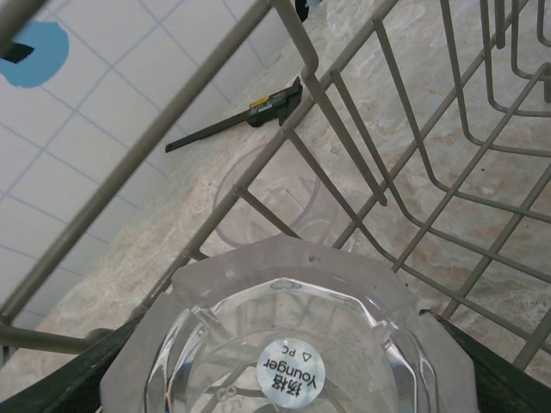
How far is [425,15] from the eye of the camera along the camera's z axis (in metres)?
0.36

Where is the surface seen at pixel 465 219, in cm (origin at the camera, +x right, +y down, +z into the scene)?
(13.2, 0.9, 23.6)

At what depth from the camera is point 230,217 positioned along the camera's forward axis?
0.36m

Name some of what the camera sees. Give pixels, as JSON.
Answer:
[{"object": "clear tumbler", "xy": [293, 336]}]

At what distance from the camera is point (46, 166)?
429mm

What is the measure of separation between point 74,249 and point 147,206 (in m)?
0.14

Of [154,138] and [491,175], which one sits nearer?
[154,138]

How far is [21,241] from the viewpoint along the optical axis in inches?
17.59

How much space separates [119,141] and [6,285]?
25.1 cm

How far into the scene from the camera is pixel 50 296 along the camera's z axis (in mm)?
499

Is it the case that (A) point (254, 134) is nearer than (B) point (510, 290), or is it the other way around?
(B) point (510, 290)

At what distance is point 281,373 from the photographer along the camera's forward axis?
0.07m

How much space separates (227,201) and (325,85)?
58 millimetres

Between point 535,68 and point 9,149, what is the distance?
0.55 meters

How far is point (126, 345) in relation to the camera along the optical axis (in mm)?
74

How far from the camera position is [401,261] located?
0.773 feet

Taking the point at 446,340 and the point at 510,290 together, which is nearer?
the point at 446,340

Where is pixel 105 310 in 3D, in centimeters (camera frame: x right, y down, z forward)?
(-20.4, 12.1, 39.3)
